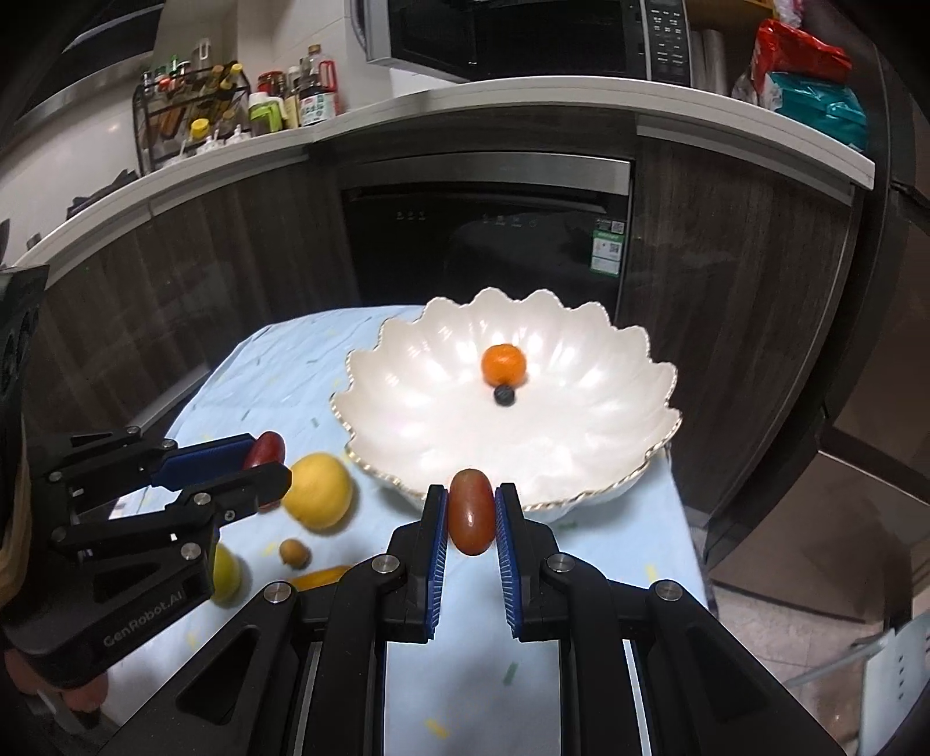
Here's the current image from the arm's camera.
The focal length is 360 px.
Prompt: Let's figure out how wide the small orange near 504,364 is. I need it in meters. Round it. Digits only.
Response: 0.04

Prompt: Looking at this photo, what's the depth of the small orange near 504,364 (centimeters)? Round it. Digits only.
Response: 34

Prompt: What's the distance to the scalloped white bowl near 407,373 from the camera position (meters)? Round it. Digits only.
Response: 0.36

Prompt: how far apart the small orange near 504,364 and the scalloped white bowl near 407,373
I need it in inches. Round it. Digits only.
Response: 4

